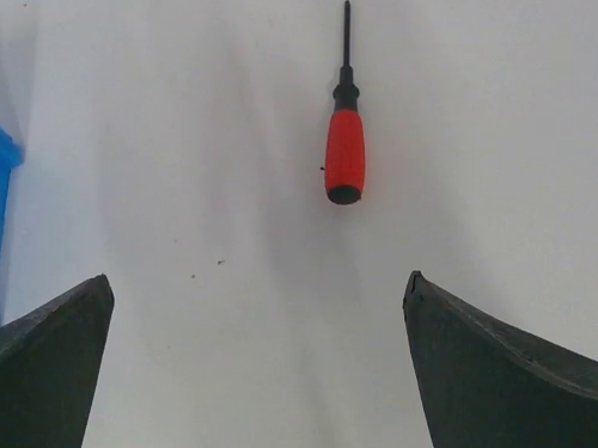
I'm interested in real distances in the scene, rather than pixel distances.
the point at (444, 264) to the point at (566, 314) straight line: 5.9 centimetres
straight-line distance the point at (207, 151) to the point at (99, 443): 18.6 centimetres
the point at (566, 314) vs the point at (31, 342) farther: the point at (566, 314)
the point at (351, 166) ↔ the point at (463, 424) distance: 18.8 centimetres
